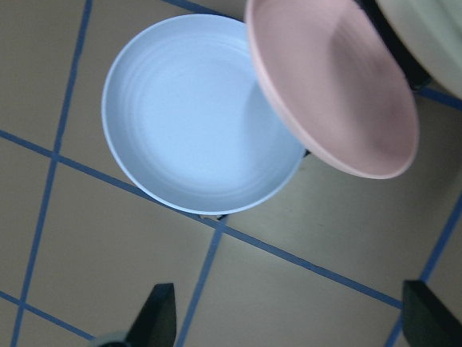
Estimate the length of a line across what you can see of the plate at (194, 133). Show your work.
Physical size ≈ 19.3 cm
Edge pixels: (149, 28), (236, 210)
Apparent size = √((236 − 149)² + (210 − 28)²) = 202 px
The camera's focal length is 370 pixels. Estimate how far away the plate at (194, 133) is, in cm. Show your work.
Distance = focal length × physical size / apparent size = 370 × 19.3 / 202 = 35.4 cm
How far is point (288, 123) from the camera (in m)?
0.265
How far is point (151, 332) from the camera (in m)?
0.114
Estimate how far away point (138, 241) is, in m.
0.483
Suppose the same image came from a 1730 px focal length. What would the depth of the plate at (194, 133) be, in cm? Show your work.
Distance = focal length × physical size / apparent size = 1730 × 19.3 / 202 = 165.3 cm
